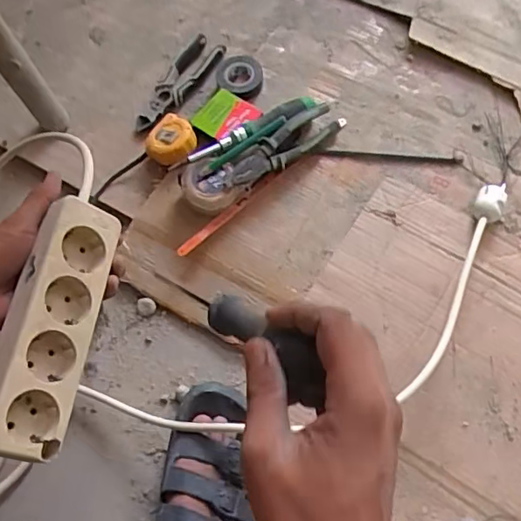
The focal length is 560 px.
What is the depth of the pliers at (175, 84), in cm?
81.3
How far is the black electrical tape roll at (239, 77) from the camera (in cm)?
81.0
